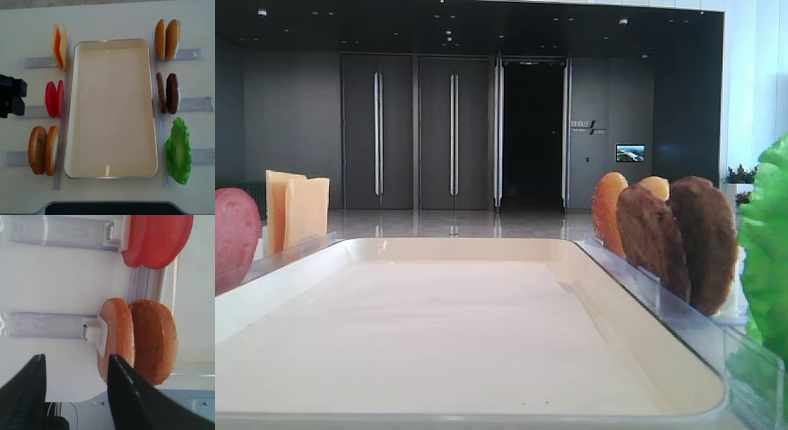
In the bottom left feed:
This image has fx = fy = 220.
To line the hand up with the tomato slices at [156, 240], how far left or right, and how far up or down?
Right by 7.9 cm, up by 5.7 cm.
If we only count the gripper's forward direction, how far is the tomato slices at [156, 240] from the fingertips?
12.6 cm.
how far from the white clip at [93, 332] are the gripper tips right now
13.2 cm.
